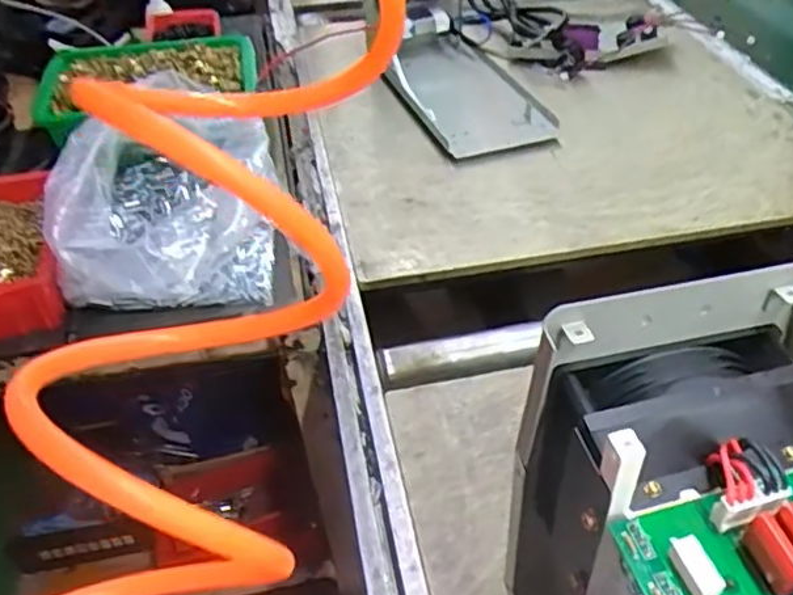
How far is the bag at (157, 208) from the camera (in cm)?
73.6
